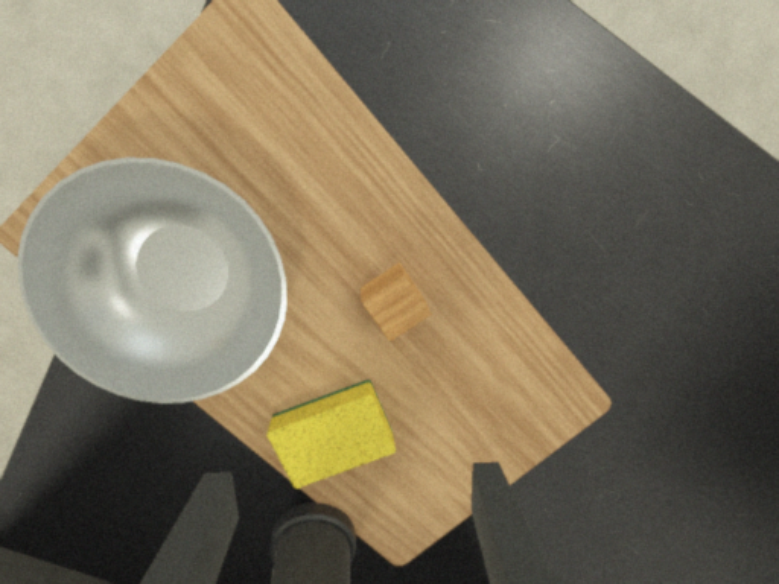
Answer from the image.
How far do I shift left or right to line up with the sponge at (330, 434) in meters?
left 0.036
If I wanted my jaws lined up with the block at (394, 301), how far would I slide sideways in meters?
right 0.022
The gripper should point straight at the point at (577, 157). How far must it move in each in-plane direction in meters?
right 0.184, up 0.085
